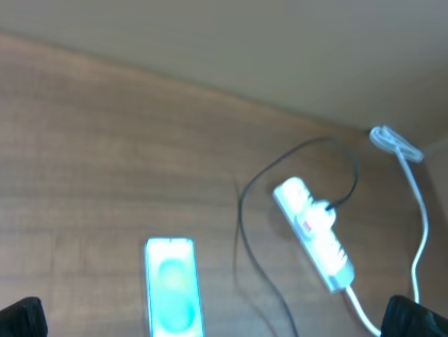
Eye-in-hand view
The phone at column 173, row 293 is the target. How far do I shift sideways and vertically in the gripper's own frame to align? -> Left 5.3 cm, then down 23.8 cm.
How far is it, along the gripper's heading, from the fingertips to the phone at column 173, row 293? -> 27.0 cm.
